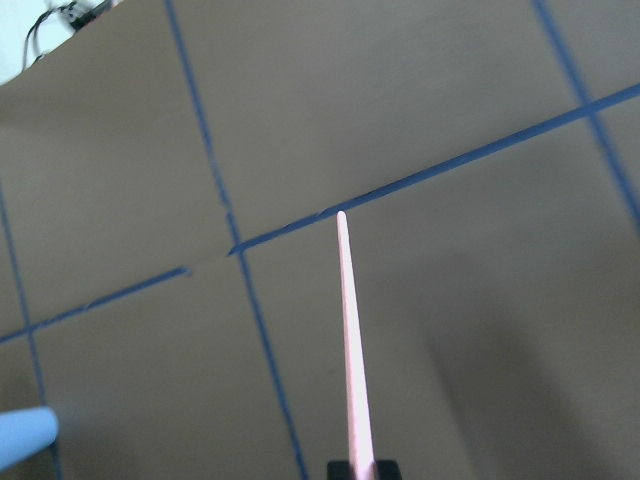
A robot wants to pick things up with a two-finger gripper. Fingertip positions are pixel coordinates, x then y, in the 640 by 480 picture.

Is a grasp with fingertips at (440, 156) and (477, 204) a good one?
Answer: No

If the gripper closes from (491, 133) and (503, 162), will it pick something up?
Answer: Yes

